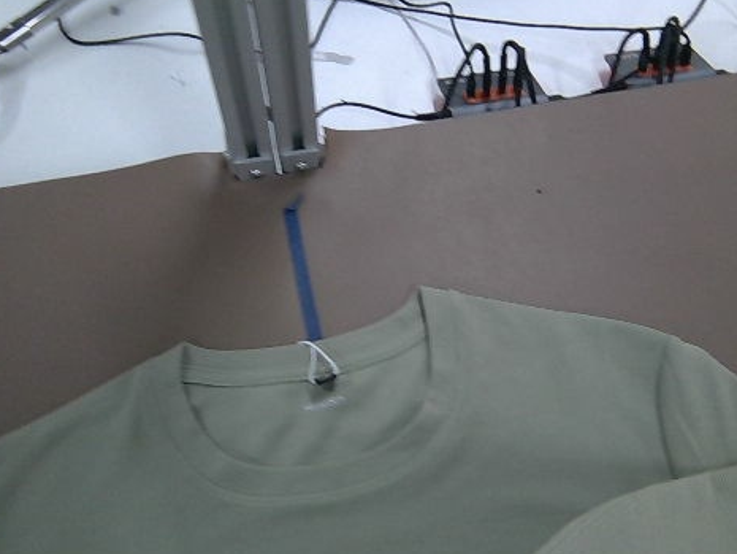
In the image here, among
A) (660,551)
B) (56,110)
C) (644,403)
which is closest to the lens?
(660,551)

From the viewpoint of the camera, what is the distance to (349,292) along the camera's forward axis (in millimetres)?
503

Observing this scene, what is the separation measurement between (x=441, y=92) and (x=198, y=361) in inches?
14.99

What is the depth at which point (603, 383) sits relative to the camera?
47.5 centimetres

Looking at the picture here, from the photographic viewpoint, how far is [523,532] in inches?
17.00

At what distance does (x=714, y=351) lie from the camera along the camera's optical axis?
487mm

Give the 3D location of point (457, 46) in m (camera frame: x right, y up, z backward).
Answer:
(0.091, 0.235, -0.745)

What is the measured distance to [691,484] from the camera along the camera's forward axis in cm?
44.4

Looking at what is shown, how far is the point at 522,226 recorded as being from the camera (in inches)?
20.83

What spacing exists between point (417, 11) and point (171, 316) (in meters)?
0.45

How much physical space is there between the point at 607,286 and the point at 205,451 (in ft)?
0.95

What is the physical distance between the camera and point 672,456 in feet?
1.49

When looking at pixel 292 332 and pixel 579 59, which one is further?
pixel 579 59

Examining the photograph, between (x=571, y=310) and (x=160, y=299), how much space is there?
0.914 ft

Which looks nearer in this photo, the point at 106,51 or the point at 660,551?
the point at 660,551

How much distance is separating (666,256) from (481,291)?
0.14 m

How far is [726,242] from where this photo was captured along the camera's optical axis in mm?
525

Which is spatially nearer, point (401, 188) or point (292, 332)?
point (292, 332)

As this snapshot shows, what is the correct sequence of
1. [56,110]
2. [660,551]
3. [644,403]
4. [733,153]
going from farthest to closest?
[56,110]
[733,153]
[644,403]
[660,551]

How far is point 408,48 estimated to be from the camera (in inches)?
29.24

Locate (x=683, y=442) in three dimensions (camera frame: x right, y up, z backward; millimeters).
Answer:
(202, -106, -458)

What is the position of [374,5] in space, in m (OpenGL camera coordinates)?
(0.007, 0.283, -0.768)

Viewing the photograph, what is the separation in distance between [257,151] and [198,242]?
0.07 m
